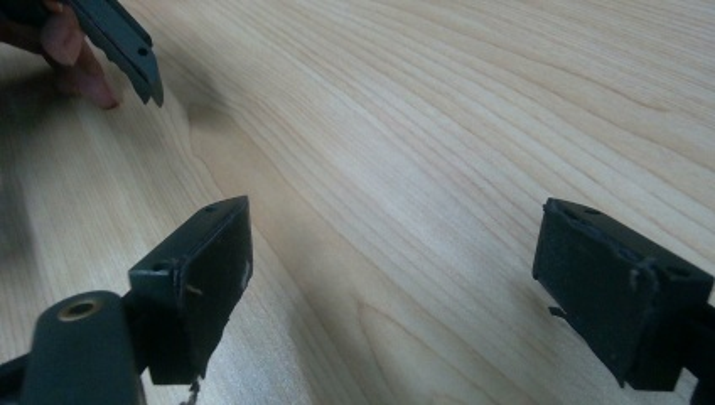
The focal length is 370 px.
how far away is the spot at pixel (626, 51) from the camera in this shot
(A) 150 millimetres
(B) 100 millimetres
Answer:
(A)
Please tell me the depth of the spot at pixel (702, 184) as seen from the camera.
(A) 76 millimetres
(B) 113 millimetres
Answer:
(B)
Is the spot at pixel (164, 311) less than 86 millimetres out from the lens?
(A) Yes
(B) No
Answer:
(A)
The spot at pixel (63, 270) is how far from the camera?
(A) 63 millimetres
(B) 133 millimetres
Answer:
(B)
The spot at pixel (164, 311) from the spot at pixel (63, 270), distance?
(A) 49 millimetres
(B) 104 millimetres
Answer:
(B)
depth of the spot at pixel (361, 346)
(A) 104 millimetres
(B) 52 millimetres
(C) 73 millimetres
Answer:
(A)
Which of the spot at pixel (365, 118) and the spot at pixel (356, 199) is at the greater distance from the camera?
(A) the spot at pixel (365, 118)
(B) the spot at pixel (356, 199)
Answer:
(A)
